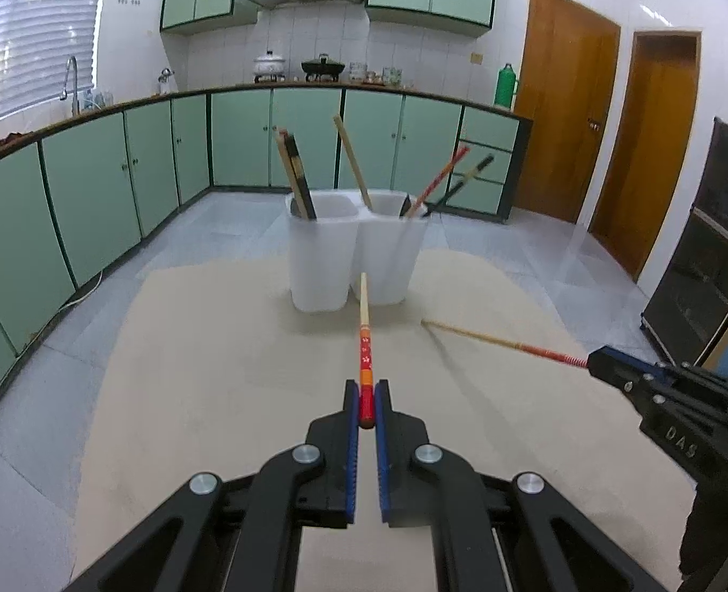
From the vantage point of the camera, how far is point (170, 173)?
5.357 ft

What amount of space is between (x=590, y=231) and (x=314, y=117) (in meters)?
2.540

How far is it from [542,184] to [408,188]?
1334 mm

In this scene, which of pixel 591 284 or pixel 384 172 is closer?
pixel 591 284

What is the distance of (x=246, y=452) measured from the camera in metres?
0.233

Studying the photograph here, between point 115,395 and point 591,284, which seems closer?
point 115,395

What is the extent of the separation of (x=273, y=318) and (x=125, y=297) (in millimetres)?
1188

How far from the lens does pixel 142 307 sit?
1.189ft

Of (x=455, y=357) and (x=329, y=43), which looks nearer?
(x=455, y=357)

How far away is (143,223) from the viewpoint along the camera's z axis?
1454 millimetres

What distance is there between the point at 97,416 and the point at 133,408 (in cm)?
4.5

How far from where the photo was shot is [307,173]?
2.122m

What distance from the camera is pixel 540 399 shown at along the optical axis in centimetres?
30.3

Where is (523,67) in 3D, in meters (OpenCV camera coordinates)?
(1.247, -1.820, 1.912)

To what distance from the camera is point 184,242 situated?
5.074ft

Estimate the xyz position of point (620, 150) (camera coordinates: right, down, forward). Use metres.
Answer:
(2.210, -1.294, 1.993)

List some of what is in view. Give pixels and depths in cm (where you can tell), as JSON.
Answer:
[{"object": "chopstick", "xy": [365, 335]}, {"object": "white cups", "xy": [356, 246], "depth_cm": 34.4}]

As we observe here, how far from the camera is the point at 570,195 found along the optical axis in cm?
246.9
